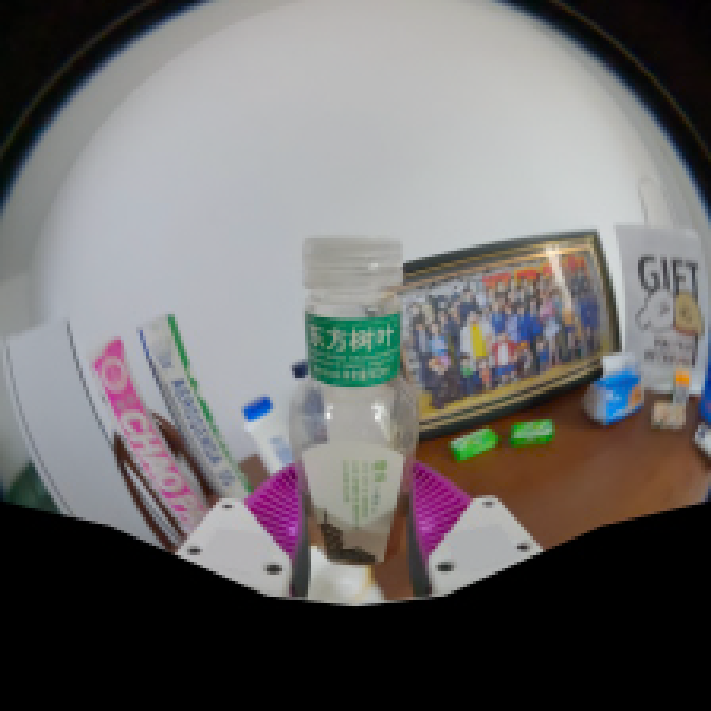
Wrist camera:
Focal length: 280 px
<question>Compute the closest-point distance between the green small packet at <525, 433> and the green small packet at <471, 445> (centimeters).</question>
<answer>3.0</answer>
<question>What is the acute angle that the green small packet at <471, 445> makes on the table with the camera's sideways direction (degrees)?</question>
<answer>4</answer>
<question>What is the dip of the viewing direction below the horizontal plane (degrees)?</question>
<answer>14</answer>
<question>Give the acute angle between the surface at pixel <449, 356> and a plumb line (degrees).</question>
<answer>11</answer>
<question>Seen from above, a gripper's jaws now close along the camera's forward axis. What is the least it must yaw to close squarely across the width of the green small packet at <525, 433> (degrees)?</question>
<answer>29</answer>
